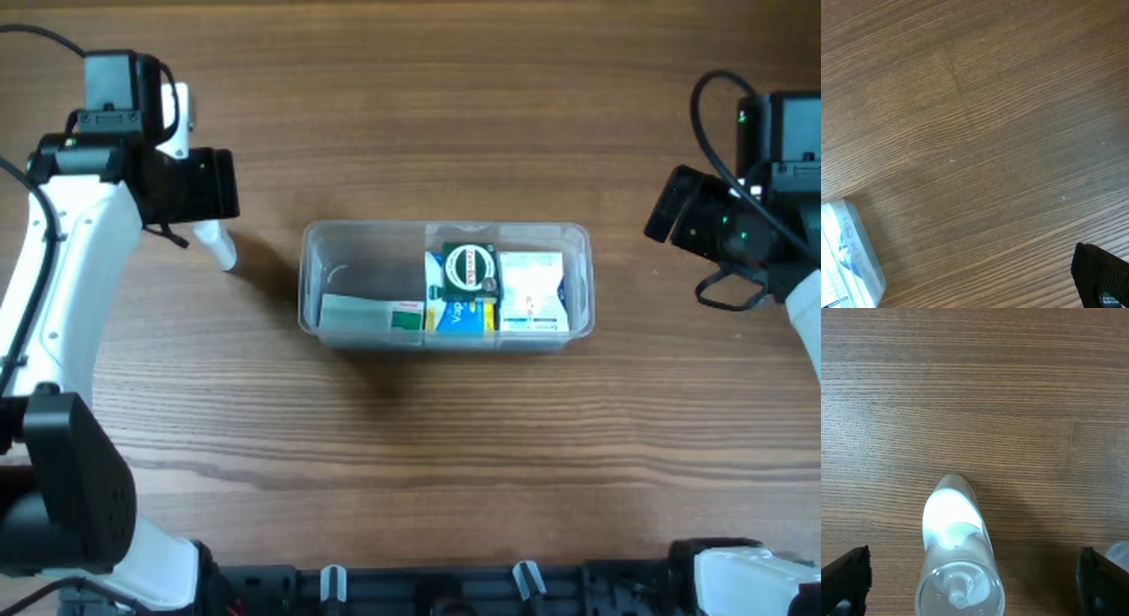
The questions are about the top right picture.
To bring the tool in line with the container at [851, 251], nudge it left.
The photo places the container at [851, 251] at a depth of 26.1 cm.
